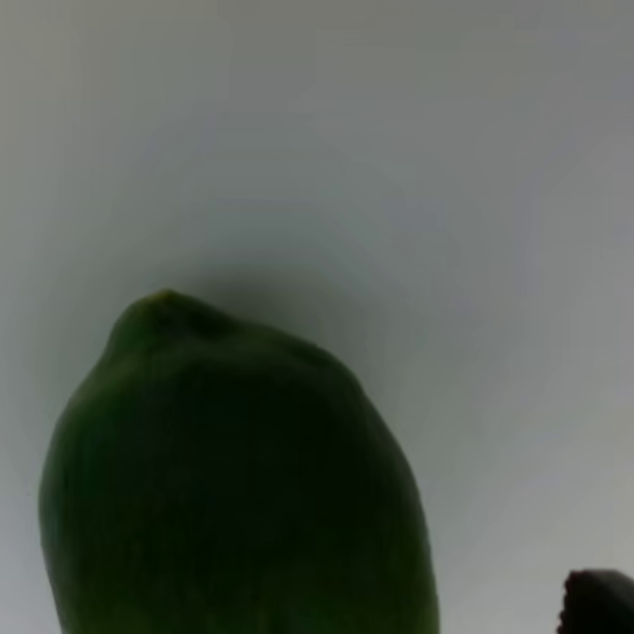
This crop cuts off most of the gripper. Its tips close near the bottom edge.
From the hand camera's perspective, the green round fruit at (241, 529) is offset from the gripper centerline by 1.7 centimetres up.
